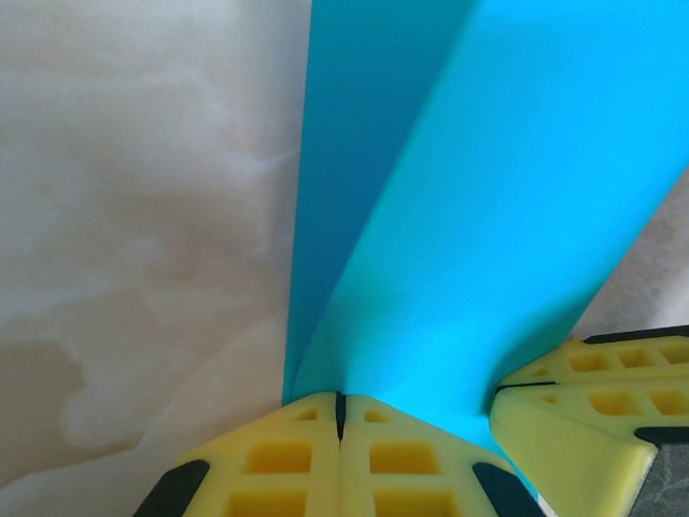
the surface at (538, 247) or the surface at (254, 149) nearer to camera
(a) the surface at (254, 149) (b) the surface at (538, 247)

a

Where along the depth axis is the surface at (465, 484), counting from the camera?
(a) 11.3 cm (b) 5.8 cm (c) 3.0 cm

b

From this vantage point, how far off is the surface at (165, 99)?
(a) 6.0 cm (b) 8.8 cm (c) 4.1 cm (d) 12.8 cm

a

